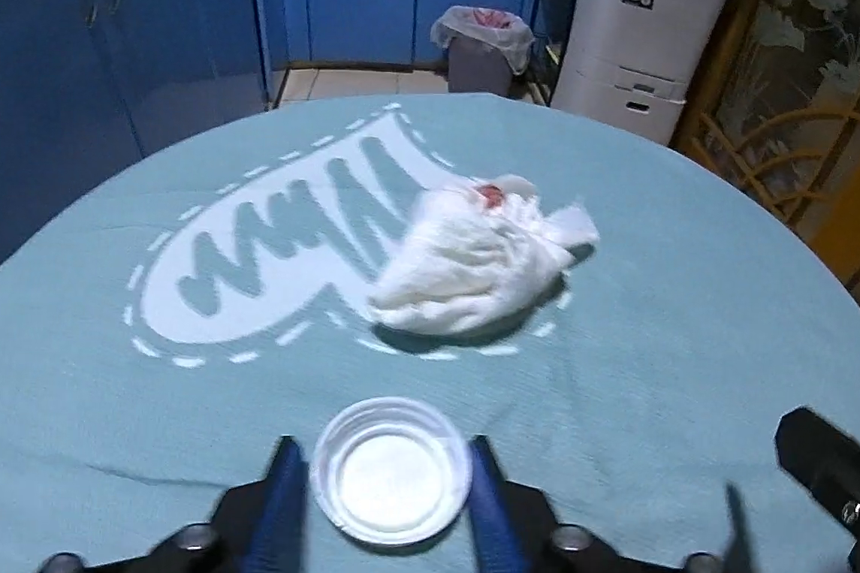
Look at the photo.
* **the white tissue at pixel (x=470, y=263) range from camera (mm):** 139
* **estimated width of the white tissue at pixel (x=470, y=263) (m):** 0.048
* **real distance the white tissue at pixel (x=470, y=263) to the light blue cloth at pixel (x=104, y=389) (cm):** 12.8
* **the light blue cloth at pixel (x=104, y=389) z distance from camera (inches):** 5.4
